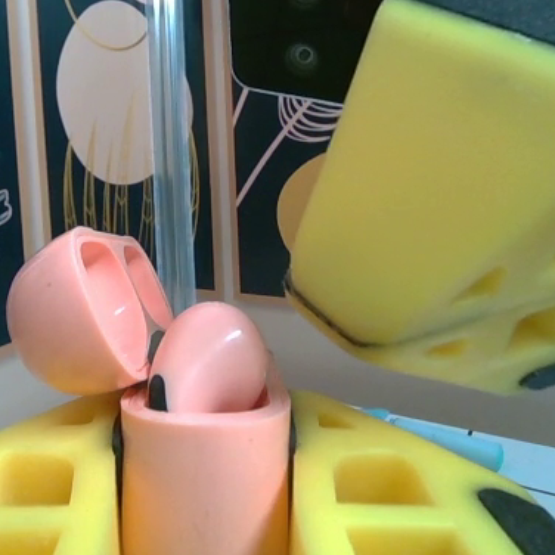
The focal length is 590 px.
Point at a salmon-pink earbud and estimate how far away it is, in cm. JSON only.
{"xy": [211, 357], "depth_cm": 7.2}
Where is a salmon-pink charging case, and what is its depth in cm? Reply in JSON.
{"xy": [87, 343], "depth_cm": 7.2}
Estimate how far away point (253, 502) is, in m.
0.064
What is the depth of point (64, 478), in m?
0.067
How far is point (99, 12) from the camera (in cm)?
76.6
